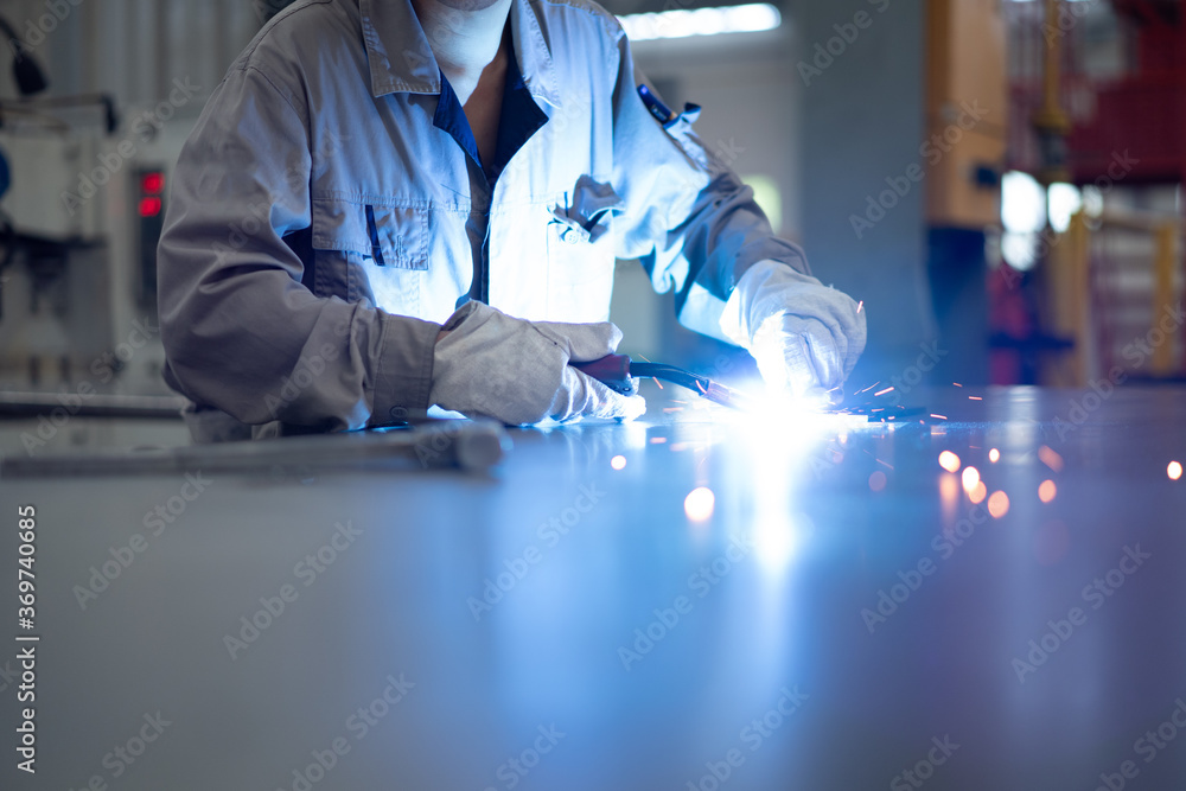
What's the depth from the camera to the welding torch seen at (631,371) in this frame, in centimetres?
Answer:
146.9 cm, roughly.
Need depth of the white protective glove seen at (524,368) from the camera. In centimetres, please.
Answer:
Maybe 135.1 cm.
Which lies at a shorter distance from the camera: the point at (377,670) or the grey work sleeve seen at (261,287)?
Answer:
The point at (377,670), I think.
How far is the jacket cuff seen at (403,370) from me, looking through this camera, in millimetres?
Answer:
1362 mm, roughly.
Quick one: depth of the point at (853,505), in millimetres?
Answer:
It's roughly 1039 mm from the lens.
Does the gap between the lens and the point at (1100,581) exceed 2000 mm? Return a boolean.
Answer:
false
